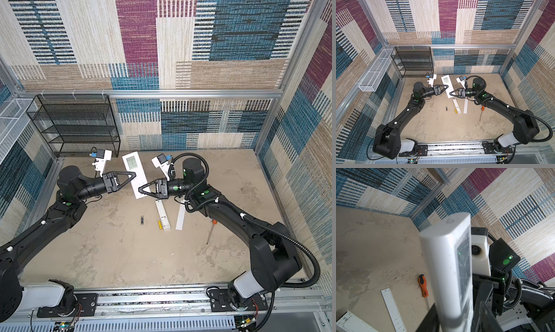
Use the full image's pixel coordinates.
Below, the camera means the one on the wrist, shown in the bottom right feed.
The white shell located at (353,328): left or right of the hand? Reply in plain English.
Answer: Left, judging by the image.
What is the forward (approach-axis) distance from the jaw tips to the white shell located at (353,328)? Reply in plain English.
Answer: I'd say 0.078 metres.
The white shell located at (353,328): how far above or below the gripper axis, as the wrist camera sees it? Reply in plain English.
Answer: Should be 0.177 metres down.
